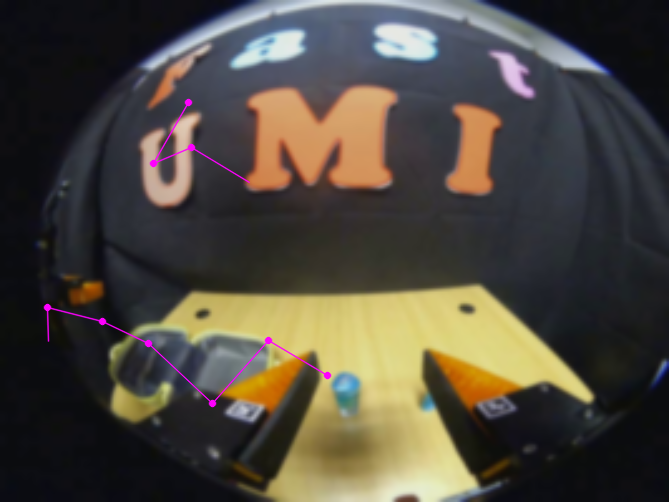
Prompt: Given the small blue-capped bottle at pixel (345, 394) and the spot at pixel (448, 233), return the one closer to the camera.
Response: The nearer one is the small blue-capped bottle at pixel (345, 394).

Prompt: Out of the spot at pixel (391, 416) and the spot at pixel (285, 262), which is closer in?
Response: Pretty sure it's the spot at pixel (391, 416).

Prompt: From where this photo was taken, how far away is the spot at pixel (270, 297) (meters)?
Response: The camera is 0.714 m from the spot at pixel (270, 297).

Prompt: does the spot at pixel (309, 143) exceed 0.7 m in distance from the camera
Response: no

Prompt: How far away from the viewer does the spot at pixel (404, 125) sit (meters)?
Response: Looks like 0.442 m.

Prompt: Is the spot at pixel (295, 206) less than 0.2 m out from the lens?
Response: no

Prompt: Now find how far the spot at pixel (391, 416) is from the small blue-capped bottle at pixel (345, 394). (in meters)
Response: The distance is about 0.131 m.

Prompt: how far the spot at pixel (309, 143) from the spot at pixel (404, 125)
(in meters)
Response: 0.234 m

